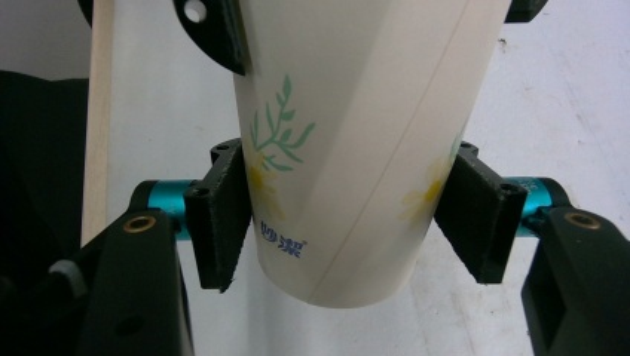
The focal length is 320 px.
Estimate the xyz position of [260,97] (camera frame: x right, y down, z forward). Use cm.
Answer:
(-1.1, -1.7, 6.6)

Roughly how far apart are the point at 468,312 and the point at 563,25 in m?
0.237

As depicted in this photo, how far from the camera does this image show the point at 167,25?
0.626 ft

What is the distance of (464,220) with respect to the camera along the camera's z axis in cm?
8.5

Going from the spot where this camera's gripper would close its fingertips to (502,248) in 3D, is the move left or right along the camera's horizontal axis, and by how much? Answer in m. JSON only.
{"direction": "right", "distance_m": 0.035}

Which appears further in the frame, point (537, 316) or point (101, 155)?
point (101, 155)

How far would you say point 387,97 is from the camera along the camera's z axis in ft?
0.198

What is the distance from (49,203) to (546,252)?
295 millimetres

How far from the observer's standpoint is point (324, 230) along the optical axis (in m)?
0.078

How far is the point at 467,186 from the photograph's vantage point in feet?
0.275

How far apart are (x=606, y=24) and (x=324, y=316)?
0.317 metres

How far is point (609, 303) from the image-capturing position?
0.050m

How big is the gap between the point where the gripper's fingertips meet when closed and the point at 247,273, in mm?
68

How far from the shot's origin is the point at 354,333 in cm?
15.1

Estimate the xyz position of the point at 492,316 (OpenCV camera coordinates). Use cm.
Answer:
(9.1, 7.1, 16.4)

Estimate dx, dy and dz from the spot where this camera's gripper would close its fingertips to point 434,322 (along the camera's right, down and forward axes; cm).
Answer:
(5.1, 6.3, 4.6)

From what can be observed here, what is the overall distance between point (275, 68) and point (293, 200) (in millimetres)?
30

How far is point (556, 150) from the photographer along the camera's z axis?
20.7cm

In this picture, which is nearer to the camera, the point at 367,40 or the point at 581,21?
the point at 367,40

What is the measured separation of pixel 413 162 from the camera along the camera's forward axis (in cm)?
7.0

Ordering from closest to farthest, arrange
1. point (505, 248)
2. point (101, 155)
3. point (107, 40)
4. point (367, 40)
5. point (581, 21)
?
1. point (367, 40)
2. point (505, 248)
3. point (101, 155)
4. point (107, 40)
5. point (581, 21)

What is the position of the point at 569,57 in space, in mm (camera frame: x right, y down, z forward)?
(191, -91, 239)

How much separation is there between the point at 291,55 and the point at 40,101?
0.301 metres

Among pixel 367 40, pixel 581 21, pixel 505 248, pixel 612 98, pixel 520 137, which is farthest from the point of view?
pixel 581 21

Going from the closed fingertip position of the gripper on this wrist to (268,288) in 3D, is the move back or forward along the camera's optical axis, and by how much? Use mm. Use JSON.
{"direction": "forward", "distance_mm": 39}

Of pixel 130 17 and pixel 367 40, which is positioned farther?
pixel 130 17

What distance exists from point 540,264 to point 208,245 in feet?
0.245
